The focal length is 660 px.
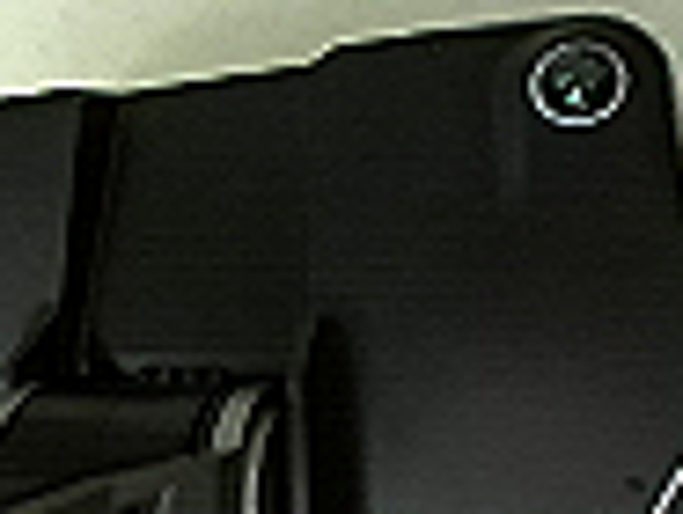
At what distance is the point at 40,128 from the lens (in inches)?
20.11

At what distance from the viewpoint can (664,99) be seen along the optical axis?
41.0cm

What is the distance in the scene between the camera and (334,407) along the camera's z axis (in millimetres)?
408

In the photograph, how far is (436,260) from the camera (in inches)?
16.46

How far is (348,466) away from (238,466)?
0.287 ft

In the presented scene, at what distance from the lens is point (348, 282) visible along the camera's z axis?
42.3 cm

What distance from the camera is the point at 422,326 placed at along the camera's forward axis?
41.2cm

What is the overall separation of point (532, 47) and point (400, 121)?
0.092m

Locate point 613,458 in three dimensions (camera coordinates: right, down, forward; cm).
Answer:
(14.8, 11.1, 38.5)

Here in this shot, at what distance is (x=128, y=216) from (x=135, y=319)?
0.085 m

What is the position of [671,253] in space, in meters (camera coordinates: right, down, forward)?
(0.186, -0.003, 0.398)

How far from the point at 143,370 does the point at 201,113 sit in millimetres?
209

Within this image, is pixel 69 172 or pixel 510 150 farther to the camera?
pixel 69 172

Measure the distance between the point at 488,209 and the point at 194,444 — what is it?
0.222 metres

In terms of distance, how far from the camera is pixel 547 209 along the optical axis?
1.353 feet

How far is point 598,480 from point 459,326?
4.34 inches

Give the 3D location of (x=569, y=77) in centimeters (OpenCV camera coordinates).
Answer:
(13.6, -10.9, 41.1)

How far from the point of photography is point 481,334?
0.407 meters

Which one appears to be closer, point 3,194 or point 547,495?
point 547,495

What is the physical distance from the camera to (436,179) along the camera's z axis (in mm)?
427

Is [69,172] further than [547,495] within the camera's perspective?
Yes
